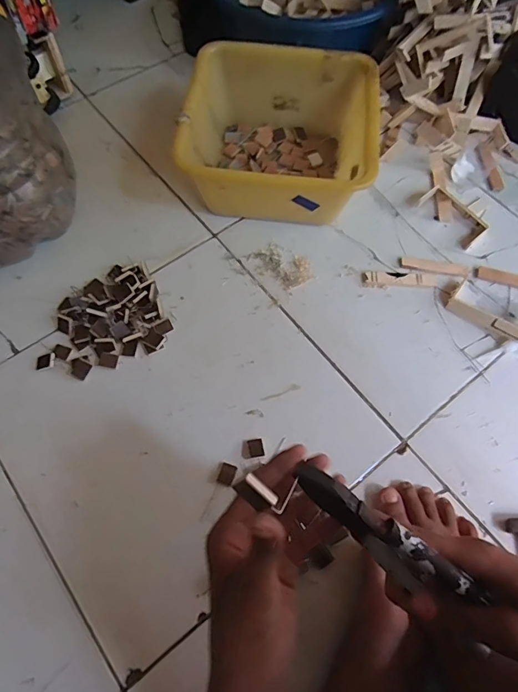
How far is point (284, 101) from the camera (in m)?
0.601
